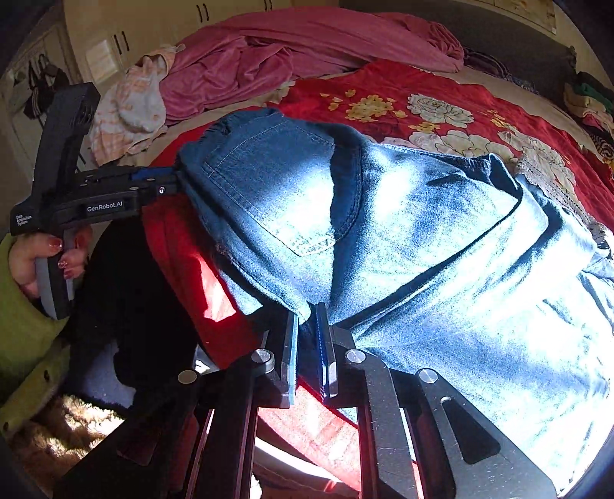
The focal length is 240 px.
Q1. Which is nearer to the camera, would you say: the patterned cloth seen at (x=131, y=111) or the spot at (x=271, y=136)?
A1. The spot at (x=271, y=136)

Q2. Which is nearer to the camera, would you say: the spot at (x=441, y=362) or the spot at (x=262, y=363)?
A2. The spot at (x=262, y=363)

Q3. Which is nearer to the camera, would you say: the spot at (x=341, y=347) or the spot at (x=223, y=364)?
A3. The spot at (x=341, y=347)

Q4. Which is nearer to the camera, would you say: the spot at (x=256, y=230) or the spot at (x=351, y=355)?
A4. The spot at (x=351, y=355)

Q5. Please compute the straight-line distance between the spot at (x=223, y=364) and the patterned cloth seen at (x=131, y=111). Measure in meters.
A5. 0.625 metres

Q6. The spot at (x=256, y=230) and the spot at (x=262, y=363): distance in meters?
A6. 0.085 metres

